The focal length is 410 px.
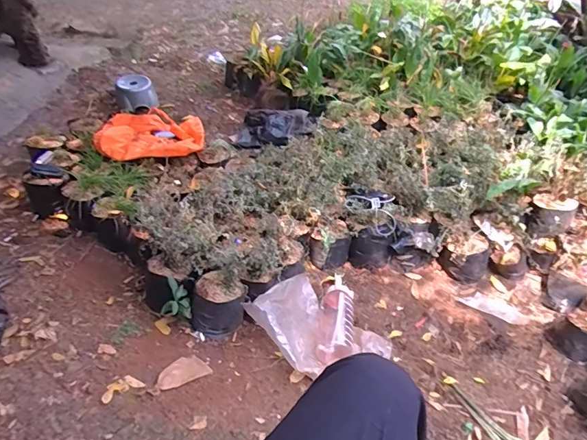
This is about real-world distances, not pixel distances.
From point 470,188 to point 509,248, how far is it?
25.4 cm

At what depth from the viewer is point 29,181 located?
1.477 m

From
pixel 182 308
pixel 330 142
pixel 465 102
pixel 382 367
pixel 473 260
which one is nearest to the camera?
pixel 382 367

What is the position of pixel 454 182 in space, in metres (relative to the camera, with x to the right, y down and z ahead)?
(0.595, -0.138, 1.487)

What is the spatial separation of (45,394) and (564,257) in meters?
1.602

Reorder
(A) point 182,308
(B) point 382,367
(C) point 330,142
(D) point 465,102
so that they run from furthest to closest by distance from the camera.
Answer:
(D) point 465,102
(C) point 330,142
(A) point 182,308
(B) point 382,367

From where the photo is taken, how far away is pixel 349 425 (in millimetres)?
440

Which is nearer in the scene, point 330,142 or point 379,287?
point 379,287

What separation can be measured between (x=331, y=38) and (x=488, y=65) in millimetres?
896

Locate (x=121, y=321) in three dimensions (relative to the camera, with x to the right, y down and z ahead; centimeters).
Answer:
(-49.1, 28.8, 117.3)

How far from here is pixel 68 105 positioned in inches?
87.76

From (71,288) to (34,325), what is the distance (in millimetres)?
186

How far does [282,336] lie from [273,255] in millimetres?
246

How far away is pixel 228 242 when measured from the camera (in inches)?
52.22

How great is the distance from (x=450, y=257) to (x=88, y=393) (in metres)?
1.148

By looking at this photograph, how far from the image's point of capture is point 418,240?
4.996 feet

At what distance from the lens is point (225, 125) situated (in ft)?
7.804

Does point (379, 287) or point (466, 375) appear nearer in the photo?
point (466, 375)

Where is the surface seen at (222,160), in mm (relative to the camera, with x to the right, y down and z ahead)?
(-315, -267, 1822)

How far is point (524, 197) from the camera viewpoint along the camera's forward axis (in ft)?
5.034

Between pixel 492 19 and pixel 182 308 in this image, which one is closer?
pixel 182 308

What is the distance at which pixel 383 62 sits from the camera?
2.321 metres

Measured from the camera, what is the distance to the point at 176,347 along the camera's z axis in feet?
3.906
